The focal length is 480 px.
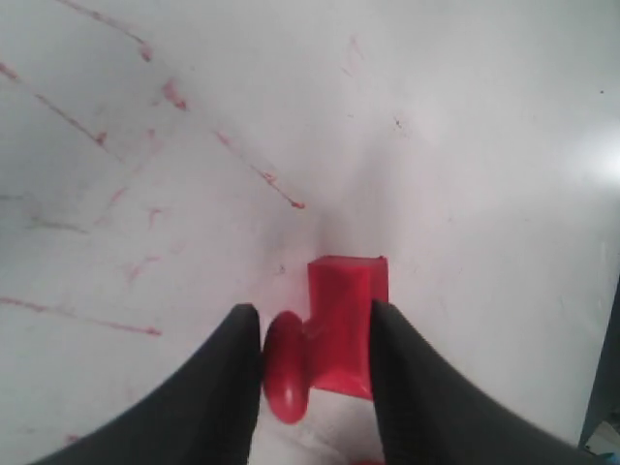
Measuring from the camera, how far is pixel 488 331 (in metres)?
0.24

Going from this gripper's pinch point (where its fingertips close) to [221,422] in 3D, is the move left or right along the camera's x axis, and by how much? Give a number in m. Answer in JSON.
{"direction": "left", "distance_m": 0.019}

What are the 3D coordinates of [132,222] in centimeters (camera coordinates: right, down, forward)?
(-4.3, 0.3, 11.6)

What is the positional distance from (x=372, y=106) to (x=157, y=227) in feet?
0.30

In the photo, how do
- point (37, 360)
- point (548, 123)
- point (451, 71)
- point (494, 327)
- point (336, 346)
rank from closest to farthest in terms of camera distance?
point (37, 360) < point (336, 346) < point (451, 71) < point (494, 327) < point (548, 123)

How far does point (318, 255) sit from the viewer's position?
15.9 cm

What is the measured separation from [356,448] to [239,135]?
0.12m

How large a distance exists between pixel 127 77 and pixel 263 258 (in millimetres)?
62

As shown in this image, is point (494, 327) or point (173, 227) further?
point (494, 327)

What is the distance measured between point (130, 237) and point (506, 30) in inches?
8.34

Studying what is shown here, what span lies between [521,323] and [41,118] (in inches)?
9.83

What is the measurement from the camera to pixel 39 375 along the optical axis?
0.10 metres

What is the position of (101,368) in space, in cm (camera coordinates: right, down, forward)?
(-4.9, 3.7, 11.4)

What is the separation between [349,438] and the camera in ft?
0.57

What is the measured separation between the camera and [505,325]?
25.0cm

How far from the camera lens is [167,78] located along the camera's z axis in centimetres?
12.1

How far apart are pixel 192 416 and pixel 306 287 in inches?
3.17

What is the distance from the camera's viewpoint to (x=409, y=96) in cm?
18.9

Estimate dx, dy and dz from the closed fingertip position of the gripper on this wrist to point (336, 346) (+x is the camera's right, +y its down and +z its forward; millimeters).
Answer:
(6, 5, 10)

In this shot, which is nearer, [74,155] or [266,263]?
[74,155]

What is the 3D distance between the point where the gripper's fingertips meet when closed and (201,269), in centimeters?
3.6

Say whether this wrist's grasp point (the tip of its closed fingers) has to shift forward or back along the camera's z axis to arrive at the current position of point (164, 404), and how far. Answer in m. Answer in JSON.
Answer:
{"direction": "back", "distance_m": 0.046}

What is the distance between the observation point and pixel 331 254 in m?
0.16

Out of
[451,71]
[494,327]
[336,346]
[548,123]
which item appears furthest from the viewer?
[548,123]

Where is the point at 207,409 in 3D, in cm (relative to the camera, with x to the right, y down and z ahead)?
(-1.8, 3.6, 8.8)

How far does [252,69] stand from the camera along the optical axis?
13.8 centimetres
